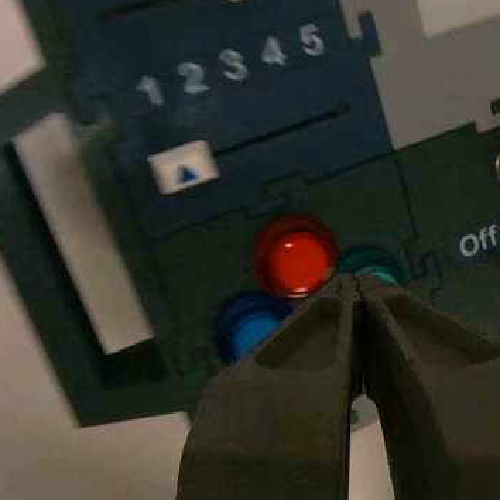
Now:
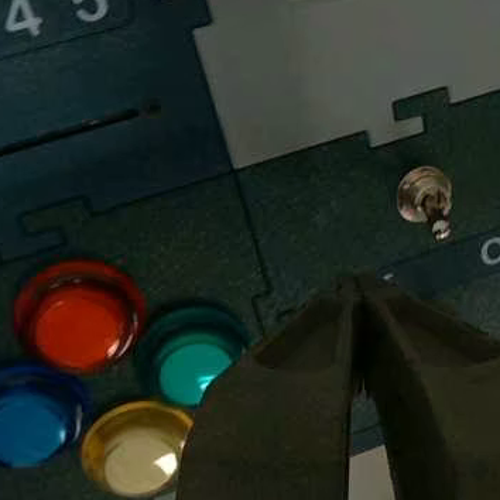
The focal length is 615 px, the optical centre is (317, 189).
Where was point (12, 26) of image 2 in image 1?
[266, 58]
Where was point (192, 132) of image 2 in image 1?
[369, 124]
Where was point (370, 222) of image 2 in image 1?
[480, 186]
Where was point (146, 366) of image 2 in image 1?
hidden
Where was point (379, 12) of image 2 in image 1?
[479, 43]
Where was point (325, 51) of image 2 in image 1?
[448, 69]
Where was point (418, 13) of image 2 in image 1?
out of view
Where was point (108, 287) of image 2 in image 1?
[317, 233]
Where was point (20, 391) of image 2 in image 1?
[258, 311]
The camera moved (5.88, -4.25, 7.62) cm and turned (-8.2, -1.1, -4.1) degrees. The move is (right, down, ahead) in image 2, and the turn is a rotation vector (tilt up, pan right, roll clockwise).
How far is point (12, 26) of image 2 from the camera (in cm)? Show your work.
In image 1: (266, 58)
Lens distortion: small
Without the rotation = (266, 58) rotated by (8.2, 1.1, 4.1) degrees = (289, -40)
Parallax in x = 289 - 12 = 277 px
Pixels from centre = 289 - 317 = -28 px
Depth = (focal length · move right - pixels from centre · move ahead) / parallax = (615 · 5.88 - (-28) · 7.62) / 277 = (3616.2 - (-213.36)) / 277 = 3829.56 / 277 = 13.8 cm
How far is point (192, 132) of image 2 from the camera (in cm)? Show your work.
In image 1: (369, 124)
Lens distortion: small
Without the rotation = (369, 124) rotated by (8.2, 1.1, 4.1) degrees = (390, 37)
Parallax in x = 390 - 192 = 198 px
Pixels from centre = 390 - 317 = 73 px
Depth = (focal length · move right - pixels from centre · move ahead) / parallax = (615 · 5.88 - 73 · 7.62) / 198 = (3616.2 - 556.26) / 198 = 3059.94 / 198 = 15.5 cm
